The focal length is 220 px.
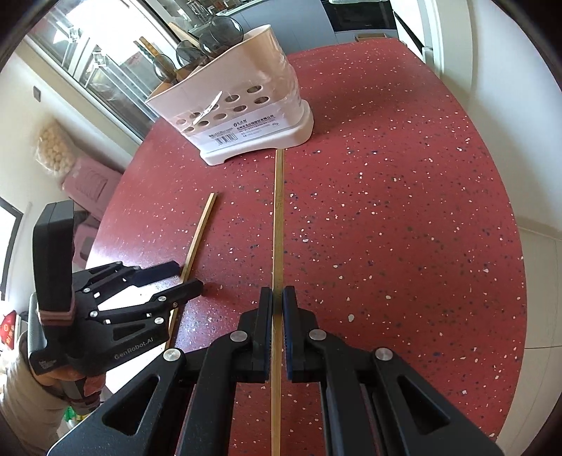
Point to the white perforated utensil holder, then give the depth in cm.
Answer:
(242, 116), 19.3 cm

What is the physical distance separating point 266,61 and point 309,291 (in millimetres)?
193

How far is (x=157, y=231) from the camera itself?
0.27m

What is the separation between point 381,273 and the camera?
138mm

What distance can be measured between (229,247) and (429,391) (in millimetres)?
192

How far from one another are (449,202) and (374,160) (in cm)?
7.9

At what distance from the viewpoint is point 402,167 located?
16.1 cm

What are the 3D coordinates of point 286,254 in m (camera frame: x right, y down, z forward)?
(0.009, 0.012, 0.176)

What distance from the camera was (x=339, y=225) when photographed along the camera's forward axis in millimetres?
167

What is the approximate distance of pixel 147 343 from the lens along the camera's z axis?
11.3 centimetres

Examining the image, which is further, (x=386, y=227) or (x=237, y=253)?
(x=237, y=253)

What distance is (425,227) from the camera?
0.442 feet

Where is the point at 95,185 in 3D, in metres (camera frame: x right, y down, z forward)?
(-1.204, -0.364, 1.033)

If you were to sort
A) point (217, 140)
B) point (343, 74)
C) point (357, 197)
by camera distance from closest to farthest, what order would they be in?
point (357, 197)
point (217, 140)
point (343, 74)

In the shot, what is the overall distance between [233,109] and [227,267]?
0.16 metres

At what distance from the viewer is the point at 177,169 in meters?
0.32

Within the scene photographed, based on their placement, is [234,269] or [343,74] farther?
[343,74]

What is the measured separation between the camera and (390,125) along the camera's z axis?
0.18 m
